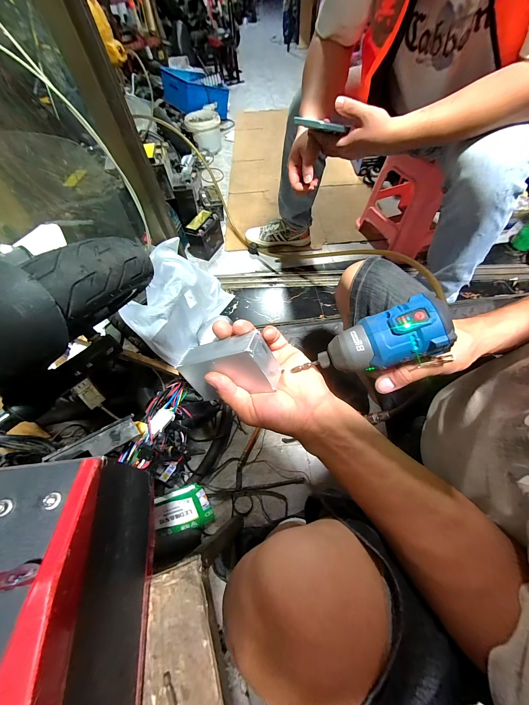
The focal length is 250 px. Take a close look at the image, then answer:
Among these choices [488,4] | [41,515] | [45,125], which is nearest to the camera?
[41,515]

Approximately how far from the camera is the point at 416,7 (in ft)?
1.400

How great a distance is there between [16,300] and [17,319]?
1.6 centimetres

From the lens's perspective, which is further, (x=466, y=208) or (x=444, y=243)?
(x=444, y=243)

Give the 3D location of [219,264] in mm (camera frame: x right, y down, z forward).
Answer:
(-187, -363, 1010)

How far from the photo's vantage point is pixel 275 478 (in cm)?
68.6

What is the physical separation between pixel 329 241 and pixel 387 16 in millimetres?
614

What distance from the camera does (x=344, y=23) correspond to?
495 millimetres

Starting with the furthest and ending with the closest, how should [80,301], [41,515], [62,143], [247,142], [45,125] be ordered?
[247,142] → [45,125] → [62,143] → [80,301] → [41,515]

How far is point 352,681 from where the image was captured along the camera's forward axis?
0.167 meters

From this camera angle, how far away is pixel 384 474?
0.239 metres

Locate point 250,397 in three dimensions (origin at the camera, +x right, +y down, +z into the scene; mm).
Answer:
(-16, 50, 272)

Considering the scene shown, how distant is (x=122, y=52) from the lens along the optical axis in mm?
1323

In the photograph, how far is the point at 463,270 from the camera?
1.985 ft

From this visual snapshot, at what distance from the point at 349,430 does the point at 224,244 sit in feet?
3.288

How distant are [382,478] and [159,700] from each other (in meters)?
0.327

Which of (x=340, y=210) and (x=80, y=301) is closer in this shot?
(x=80, y=301)

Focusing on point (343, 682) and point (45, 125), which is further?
point (45, 125)

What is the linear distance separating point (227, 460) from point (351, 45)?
1.037m

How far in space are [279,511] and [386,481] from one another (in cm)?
50.7

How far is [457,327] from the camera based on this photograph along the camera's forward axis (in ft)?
0.908

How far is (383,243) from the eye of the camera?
101.9cm

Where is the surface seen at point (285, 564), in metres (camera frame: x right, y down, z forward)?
(0.017, 0.173, 0.200)
